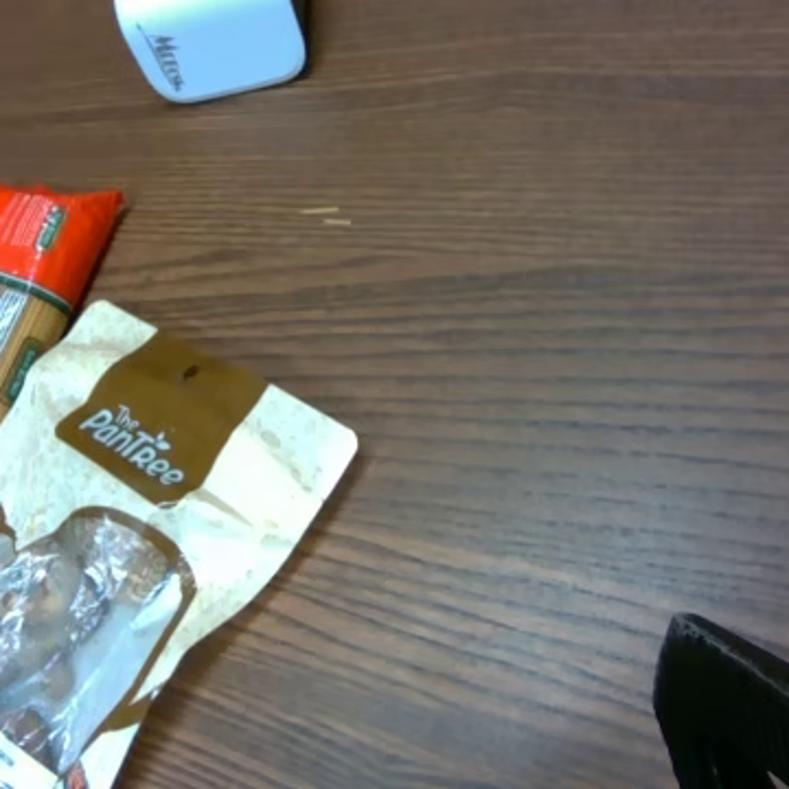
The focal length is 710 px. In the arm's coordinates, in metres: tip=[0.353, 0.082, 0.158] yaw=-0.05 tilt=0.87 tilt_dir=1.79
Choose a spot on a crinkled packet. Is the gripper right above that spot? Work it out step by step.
Crinkled packet: at (136, 502)
Going straight down, the gripper lands at: (454, 676)
Offset right in the picture ~ -0.117 m
Offset up in the picture ~ 0.062 m
Picture right, in the arm's axes = (cos(yaw), sin(yaw)) = (cos(-0.05), sin(-0.05)) = (0.999, -0.050)
Picture up, in the arm's axes = (-sin(yaw), cos(yaw)) = (0.050, 0.999)
Move = offset right * picture right + offset up * picture up = -0.117 * (0.999, -0.050) + 0.062 * (0.050, 0.999) = (-0.114, 0.068) m
Target = tip + move = (0.353, 0.082) + (-0.114, 0.068) = (0.239, 0.150) m
Length of the move = sqrt((-0.114)**2 + 0.068**2) = 0.133 m
Lined up (within 0.02 m)? 0.133 >= 0.02, so no
